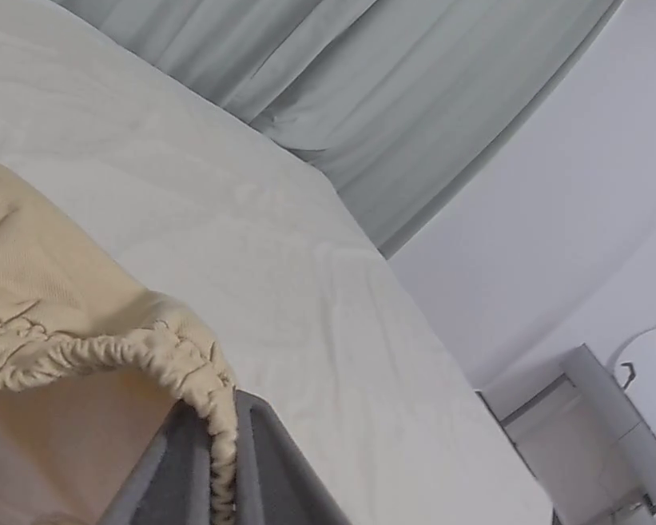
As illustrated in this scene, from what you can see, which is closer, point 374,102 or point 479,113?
point 374,102

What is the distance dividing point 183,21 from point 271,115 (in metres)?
0.495

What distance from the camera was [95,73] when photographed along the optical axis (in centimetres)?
67.7

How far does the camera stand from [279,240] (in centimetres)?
81.7

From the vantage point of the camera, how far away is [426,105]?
1721 millimetres

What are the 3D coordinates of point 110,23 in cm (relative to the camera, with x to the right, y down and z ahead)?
(-57.2, -65.0, 89.8)

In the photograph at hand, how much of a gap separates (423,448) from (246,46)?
1.182m

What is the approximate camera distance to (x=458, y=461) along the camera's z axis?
76.2 centimetres

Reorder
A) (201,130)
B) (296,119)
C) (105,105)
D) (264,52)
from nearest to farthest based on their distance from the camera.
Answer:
(105,105) < (201,130) < (264,52) < (296,119)

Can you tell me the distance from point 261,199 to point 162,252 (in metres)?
0.453

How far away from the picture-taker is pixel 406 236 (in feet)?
7.725

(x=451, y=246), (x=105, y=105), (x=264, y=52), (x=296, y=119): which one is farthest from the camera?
(x=451, y=246)

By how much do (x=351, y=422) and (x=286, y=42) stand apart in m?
1.120

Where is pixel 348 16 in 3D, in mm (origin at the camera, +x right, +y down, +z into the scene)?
(101, -778, 1206)

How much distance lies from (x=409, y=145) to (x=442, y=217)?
568mm

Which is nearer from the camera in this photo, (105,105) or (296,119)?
(105,105)

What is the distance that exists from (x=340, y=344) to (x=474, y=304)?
1631mm

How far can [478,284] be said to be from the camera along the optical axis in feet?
7.114

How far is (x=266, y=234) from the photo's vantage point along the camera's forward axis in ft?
2.601

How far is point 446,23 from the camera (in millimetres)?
1443

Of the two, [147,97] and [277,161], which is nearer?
[147,97]

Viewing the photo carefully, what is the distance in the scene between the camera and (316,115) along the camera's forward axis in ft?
4.886

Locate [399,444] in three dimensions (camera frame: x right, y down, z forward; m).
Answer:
(0.115, 0.274, 0.630)
